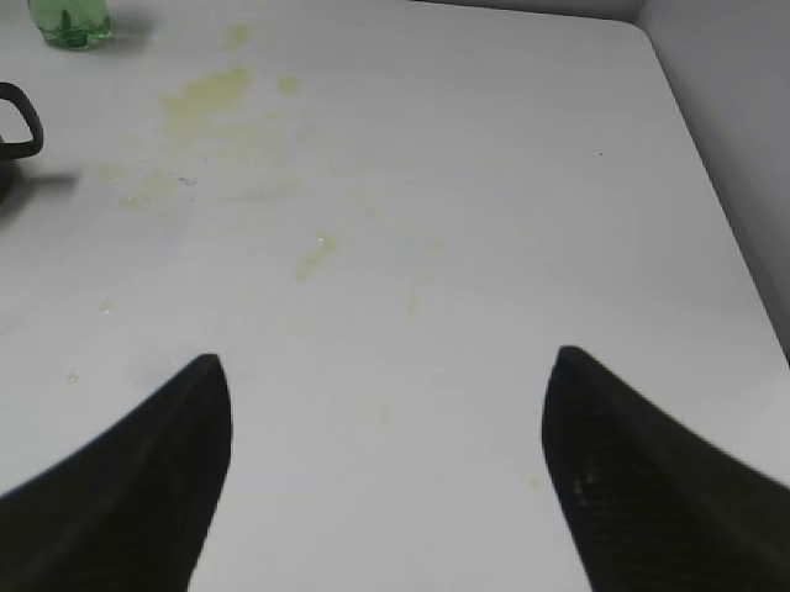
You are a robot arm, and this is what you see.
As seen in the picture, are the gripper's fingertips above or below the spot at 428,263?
Below

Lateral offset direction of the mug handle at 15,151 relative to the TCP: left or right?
Left

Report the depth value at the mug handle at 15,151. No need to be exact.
39 cm

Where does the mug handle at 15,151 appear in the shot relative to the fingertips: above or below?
Above

